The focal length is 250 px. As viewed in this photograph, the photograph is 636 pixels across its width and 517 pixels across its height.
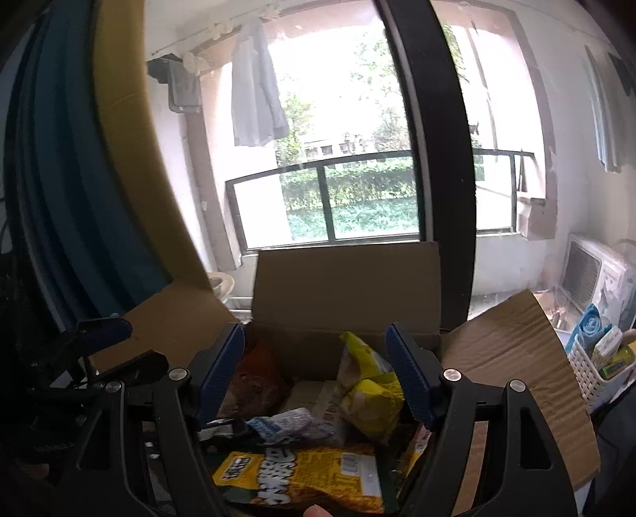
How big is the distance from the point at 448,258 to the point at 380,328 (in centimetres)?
13.0

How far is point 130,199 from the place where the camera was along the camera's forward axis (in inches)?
9.76

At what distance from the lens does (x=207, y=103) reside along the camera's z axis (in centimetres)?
140.6

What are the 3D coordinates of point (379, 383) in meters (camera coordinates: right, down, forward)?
(0.061, 0.115, 0.204)

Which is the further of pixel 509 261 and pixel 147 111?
pixel 509 261

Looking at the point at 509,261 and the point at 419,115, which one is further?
the point at 509,261

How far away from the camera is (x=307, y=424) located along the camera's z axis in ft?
0.684

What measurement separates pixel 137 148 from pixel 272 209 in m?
1.629

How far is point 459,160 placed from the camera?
0.243m

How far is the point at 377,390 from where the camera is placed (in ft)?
0.626

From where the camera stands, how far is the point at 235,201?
189.3cm

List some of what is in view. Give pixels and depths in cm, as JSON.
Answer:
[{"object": "cardboard box", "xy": [346, 278], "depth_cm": 31.9}]

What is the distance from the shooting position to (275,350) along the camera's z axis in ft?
1.157

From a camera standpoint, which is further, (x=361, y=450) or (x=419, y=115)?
(x=419, y=115)

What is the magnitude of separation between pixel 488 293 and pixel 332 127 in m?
1.743

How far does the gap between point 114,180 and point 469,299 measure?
516mm

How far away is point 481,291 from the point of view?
5.485 ft

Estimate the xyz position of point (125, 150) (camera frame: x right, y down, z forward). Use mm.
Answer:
(-240, -139, 218)
